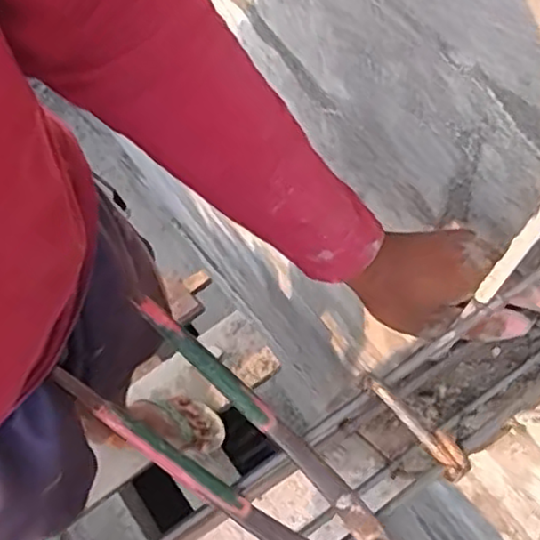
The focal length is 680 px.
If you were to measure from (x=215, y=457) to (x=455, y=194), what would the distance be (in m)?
0.91

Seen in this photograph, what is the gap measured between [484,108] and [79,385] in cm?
33.5

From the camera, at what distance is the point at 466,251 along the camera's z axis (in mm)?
470

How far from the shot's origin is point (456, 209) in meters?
0.61

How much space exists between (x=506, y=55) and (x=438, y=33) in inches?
2.70

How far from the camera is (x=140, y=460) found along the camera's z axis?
1398 mm

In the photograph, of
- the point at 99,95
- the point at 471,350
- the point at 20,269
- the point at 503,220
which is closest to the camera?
the point at 20,269

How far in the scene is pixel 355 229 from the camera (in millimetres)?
469

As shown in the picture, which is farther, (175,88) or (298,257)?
(298,257)

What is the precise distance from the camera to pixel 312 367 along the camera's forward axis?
88.54 inches

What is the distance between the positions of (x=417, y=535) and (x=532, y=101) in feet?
6.40

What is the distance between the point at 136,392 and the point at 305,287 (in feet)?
1.40

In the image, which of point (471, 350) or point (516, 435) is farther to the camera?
point (516, 435)

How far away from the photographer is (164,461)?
336 millimetres

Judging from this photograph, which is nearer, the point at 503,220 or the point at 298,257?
the point at 298,257

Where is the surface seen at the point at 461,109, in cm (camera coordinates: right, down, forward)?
(14.6, -12.0, 51.3)

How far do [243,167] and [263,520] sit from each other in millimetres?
224

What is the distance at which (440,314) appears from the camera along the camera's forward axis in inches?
18.35

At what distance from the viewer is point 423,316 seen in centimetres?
47.0

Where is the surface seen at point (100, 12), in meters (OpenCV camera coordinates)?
(-0.087, -0.132, 0.357)

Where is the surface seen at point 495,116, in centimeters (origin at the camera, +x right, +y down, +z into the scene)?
(16.0, -10.8, 47.8)

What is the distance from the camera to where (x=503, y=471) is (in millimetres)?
985

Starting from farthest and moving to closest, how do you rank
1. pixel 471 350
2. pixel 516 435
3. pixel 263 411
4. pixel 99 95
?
pixel 516 435 > pixel 471 350 > pixel 99 95 > pixel 263 411
